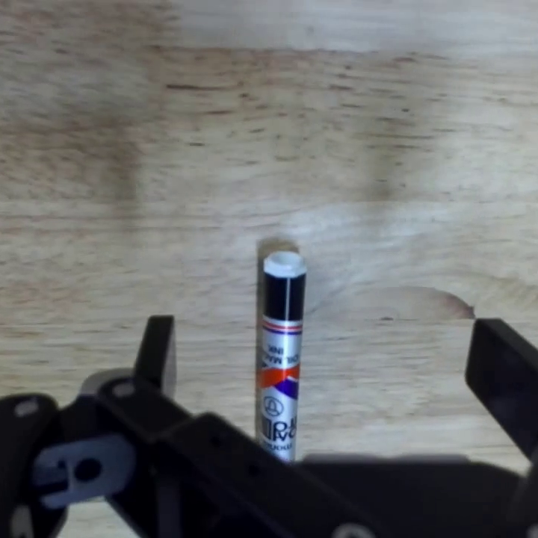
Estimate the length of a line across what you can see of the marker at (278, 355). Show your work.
Real size: about 1.5 cm
Edge pixels: (260, 355), (300, 357)
Size in pixels = sqrt((300 - 260)^2 + (357 - 355)^2) = 40 px
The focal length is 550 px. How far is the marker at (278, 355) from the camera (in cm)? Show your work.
Distance = focal length * real size / size in pixels = 550 * 1.5 / 40 = 20.6 cm
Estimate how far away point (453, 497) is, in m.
0.088
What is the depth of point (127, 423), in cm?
10.4
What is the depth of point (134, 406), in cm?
11.0
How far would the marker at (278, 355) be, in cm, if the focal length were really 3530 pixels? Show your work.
Distance = focal length * real size / size in pixels = 3530 * 1.5 / 40 = 132.4 cm
